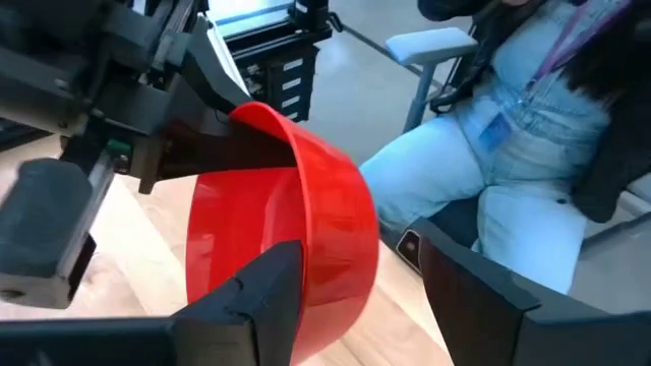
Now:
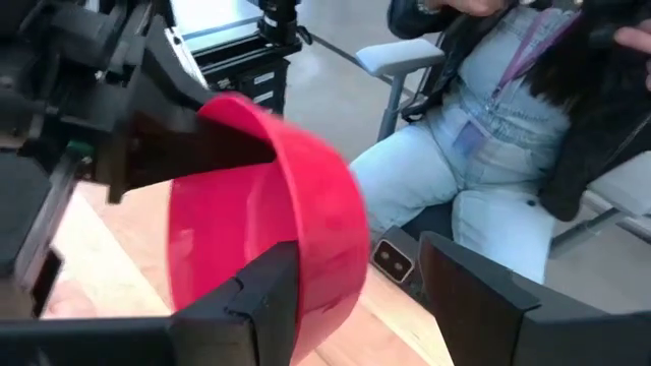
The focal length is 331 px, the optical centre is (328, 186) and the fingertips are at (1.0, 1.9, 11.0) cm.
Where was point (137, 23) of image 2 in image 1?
[179, 21]
